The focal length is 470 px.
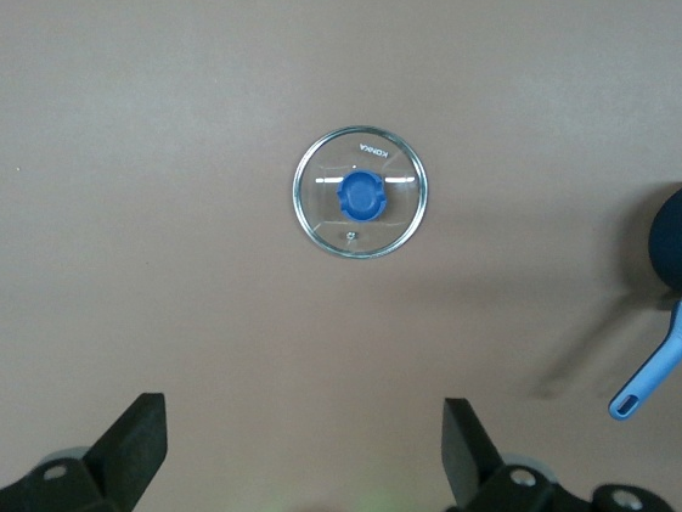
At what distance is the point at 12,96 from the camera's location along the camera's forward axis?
58.7 centimetres

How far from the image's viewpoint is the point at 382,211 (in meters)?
0.56

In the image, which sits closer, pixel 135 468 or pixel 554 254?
pixel 135 468

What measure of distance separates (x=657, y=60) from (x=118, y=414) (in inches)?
33.92

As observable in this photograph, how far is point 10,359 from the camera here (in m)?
0.66

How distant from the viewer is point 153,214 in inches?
24.35

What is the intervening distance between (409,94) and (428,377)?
0.38 m

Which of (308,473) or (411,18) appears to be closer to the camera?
(411,18)

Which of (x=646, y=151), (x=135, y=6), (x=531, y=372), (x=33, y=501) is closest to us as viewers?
(x=33, y=501)

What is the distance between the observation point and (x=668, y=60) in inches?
22.89

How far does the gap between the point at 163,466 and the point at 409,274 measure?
0.46 m

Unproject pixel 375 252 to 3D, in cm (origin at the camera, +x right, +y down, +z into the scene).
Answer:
(4.5, -0.5, 62.8)

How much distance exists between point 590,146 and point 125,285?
64.0 cm

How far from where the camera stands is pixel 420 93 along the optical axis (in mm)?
589

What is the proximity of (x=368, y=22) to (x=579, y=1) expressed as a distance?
0.843ft

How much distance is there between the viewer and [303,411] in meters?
0.68

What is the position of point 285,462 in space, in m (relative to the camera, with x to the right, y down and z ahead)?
(-0.082, 0.303, 0.693)

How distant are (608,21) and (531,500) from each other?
2.129 ft

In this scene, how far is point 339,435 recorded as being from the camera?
68.4cm

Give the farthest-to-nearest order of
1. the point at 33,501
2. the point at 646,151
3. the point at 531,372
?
1. the point at 531,372
2. the point at 646,151
3. the point at 33,501

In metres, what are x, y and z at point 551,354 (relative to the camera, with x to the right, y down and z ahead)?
(0.292, 0.137, 0.659)

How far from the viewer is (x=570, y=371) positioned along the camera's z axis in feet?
2.18

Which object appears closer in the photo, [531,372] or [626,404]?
[626,404]
